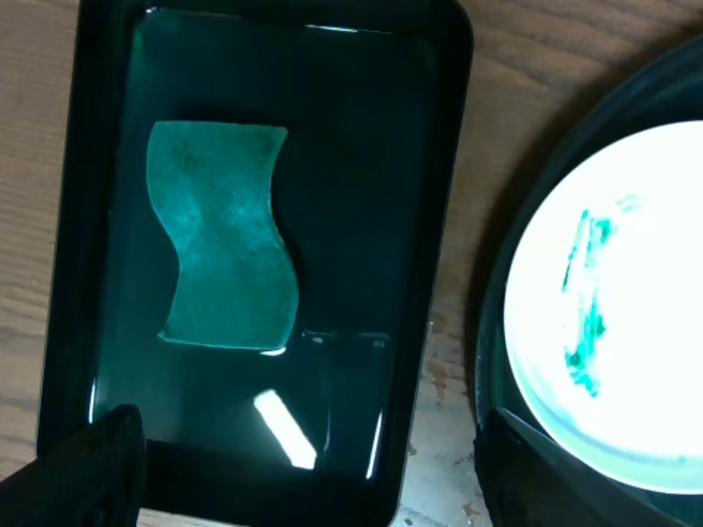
The white plate near 659,322 closer than 41cm to the fingertips? Write 1 for yes and 0 for no. Answer: 1
how much further does the gripper need to advance to be level with the rectangular tray near 368,220
No need to be exact. Answer: roughly 18cm
Say whether the rectangular tray near 368,220 is left of the gripper. Write 1 for yes and 0 for no. Answer: 0
